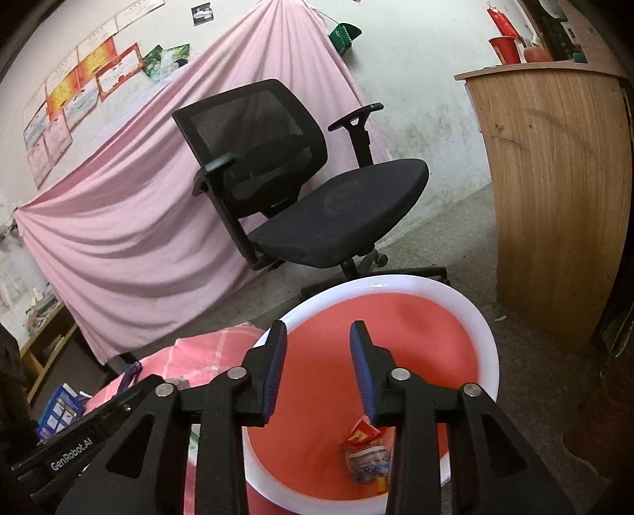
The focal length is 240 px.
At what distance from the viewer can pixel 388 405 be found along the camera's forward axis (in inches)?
2.61

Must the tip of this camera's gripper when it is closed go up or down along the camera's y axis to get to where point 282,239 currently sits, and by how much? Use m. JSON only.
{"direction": "up", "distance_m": 0.089}

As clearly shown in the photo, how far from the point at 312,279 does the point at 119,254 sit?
3.203ft

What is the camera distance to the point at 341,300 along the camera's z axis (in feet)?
1.06

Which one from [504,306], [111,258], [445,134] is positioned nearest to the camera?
[504,306]

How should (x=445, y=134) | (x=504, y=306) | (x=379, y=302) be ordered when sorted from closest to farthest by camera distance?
(x=379, y=302) < (x=504, y=306) < (x=445, y=134)

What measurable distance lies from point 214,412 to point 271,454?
0.688 ft

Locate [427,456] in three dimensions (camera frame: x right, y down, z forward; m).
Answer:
(0.029, 0.049, 0.042)

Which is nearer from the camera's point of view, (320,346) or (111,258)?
(320,346)

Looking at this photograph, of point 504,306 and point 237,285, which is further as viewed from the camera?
point 237,285

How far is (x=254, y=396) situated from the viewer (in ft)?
0.24

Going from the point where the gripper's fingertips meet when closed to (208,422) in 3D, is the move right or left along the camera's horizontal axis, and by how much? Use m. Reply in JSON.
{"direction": "left", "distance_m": 0.032}

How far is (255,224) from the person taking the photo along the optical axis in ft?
3.29

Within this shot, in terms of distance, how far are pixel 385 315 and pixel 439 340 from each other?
8.1cm

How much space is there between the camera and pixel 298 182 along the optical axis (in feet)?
2.81

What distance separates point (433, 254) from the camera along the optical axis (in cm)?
105.5

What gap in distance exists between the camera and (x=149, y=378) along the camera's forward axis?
0.13 metres

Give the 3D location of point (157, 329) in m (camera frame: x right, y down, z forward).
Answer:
(-0.780, 0.321, 1.001)

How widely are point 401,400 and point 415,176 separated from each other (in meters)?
0.60

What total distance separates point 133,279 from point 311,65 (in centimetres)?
126.1

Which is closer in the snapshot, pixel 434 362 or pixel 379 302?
pixel 434 362

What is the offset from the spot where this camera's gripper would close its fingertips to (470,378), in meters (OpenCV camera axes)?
(0.135, 0.062, 0.034)

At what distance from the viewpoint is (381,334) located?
308 mm

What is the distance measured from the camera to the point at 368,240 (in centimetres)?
45.8

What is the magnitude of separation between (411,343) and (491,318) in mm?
608

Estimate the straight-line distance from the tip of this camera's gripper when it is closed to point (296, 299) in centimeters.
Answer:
110.7

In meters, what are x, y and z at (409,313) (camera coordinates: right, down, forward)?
(0.115, 0.060, 0.275)
